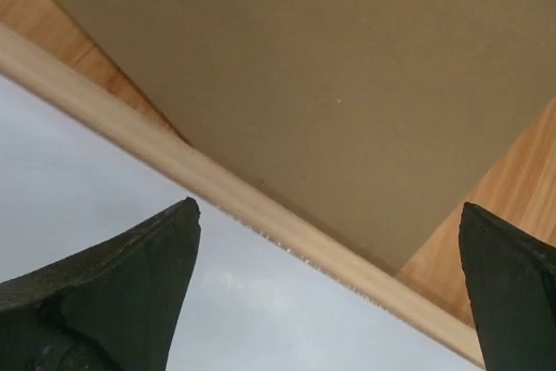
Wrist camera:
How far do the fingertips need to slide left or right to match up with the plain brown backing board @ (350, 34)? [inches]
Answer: 0.5 in to the right or so.
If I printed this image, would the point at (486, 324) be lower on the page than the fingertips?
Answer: Yes.
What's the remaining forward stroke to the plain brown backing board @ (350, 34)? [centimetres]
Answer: It's 14.3 cm.
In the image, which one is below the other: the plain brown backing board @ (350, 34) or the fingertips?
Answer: The fingertips appear below the plain brown backing board @ (350, 34) in the image.
